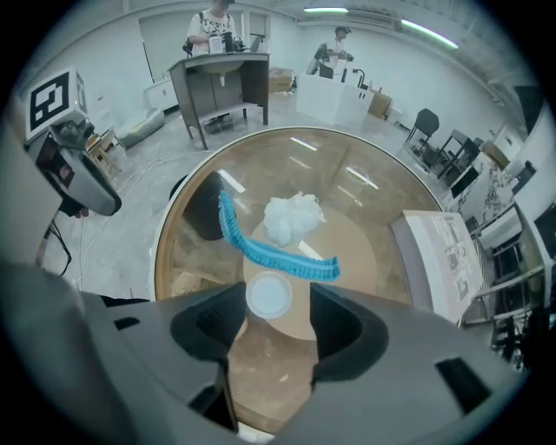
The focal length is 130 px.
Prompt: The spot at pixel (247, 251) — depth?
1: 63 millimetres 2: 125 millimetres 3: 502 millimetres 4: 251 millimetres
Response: 2

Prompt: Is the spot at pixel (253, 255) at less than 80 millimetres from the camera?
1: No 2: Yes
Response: 1

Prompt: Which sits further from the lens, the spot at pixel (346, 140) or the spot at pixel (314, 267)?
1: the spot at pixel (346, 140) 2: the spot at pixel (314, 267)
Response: 1

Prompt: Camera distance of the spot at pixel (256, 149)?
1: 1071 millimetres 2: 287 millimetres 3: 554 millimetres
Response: 2

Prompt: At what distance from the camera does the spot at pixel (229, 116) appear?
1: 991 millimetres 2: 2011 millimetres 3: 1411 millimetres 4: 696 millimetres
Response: 3

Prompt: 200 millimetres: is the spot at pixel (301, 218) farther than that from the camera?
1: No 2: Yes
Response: 1

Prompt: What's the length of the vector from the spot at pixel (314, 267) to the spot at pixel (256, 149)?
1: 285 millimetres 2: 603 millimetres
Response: 1

